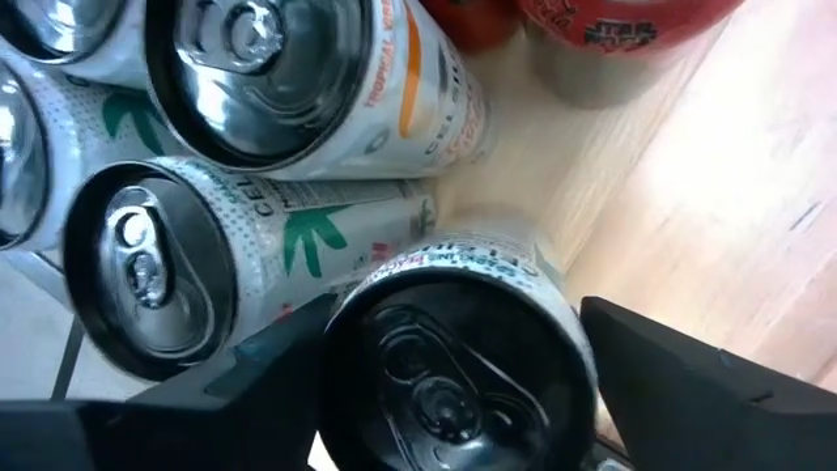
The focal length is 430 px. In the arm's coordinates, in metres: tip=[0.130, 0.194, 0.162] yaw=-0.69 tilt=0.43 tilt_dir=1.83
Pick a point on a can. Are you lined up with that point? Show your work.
Can: pixel (458, 380)
Where the gripper would land: (461, 313)
Offset right in the picture ≈ 0.007 m
Offset up in the picture ≈ -0.004 m
Picture right, in the arm's axes = (cos(yaw), sin(yaw)) = (cos(-0.69), sin(-0.69)) = (0.771, -0.637)
Picture up, in the arm's axes = (-sin(yaw), cos(yaw)) = (0.637, 0.771)
Move = offset right * picture right + offset up * picture up = 0.007 * (0.771, -0.637) + (-0.004) * (0.637, 0.771) = (0.003, -0.008) m
Target = tip + move = (0.130, 0.194) + (0.003, -0.008) = (0.133, 0.186) m
Length of the move = sqrt(0.003^2 + (-0.008)^2) = 0.009 m
Lined up (within 0.02 m)? 0.009 < 0.02, so yes
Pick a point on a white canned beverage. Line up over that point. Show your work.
White canned beverage: pixel (309, 89)
Where the gripper would land: (461, 313)
Offset right in the picture ≈ -0.021 m
Offset up in the picture ≈ 0.052 m
Picture right, in the arm's axes = (cos(yaw), sin(yaw)) = (cos(-0.69), sin(-0.69)) = (0.771, -0.637)
Picture up, in the arm's axes = (-sin(yaw), cos(yaw)) = (0.637, 0.771)
Move = offset right * picture right + offset up * picture up = -0.021 * (0.771, -0.637) + 0.052 * (0.637, 0.771) = (0.017, 0.053) m
Target = tip + move = (0.130, 0.194) + (0.017, 0.053) = (0.147, 0.247) m
Length of the move = sqrt(0.017^2 + 0.053^2) = 0.056 m
Lined up before moving (within 0.02 m)? 0.056 >= 0.02, so no
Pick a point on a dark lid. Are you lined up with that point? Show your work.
Dark lid: pixel (256, 60)
Where the gripper would land: (461, 313)
Offset right in the picture ≈ -0.031 m
Offset up in the picture ≈ 0.057 m
Picture right, in the arm's axes = (cos(yaw), sin(yaw)) = (cos(-0.69), sin(-0.69)) = (0.771, -0.637)
Picture up, in the arm's axes = (-sin(yaw), cos(yaw)) = (0.637, 0.771)
Move = offset right * picture right + offset up * picture up = -0.031 * (0.771, -0.637) + 0.057 * (0.637, 0.771) = (0.012, 0.064) m
Target = tip + move = (0.130, 0.194) + (0.012, 0.064) = (0.142, 0.258) m
Length of the move = sqrt(0.012^2 + 0.064^2) = 0.065 m
Lined up (within 0.02 m)? 0.065 >= 0.02, so no
